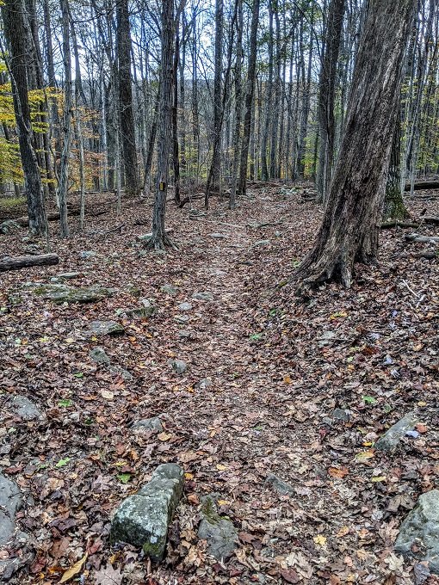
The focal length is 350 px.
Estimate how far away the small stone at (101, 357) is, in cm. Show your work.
Edge pixels: (92, 349), (108, 365)
Real span ≈ 31.1 cm
Span in pixels = √((108 - 92)² + (365 - 349)²) = 23 px
Depth = focal length × real span / span in pixels = 350 × 31.1 / 23 = 473.3 cm
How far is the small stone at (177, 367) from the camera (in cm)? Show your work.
Edge pixels: (168, 365), (187, 365)
Real span ≈ 26.4 cm
Span in pixels = 187 - 168 = 19 px
Depth = focal length × real span / span in pixels = 350 × 26.4 / 19 = 486.3 cm
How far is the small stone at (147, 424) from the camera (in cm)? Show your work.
Edge pixels: (132, 428), (161, 421)
Real span ≈ 31.8 cm
Span in pixels = √((161 - 132)² + (428 - 421)²) = 30 px
Depth = focal length × real span / span in pixels = 350 × 31.8 / 30 = 371.0 cm
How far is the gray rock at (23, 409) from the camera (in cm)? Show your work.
Edge pixels: (13, 396), (40, 419)
Real span ≈ 35.5 cm
Span in pixels = √((40 - 13)² + (419 - 396)²) = 35 px
Depth = focal length × real span / span in pixels = 350 × 35.5 / 35 = 355.0 cm
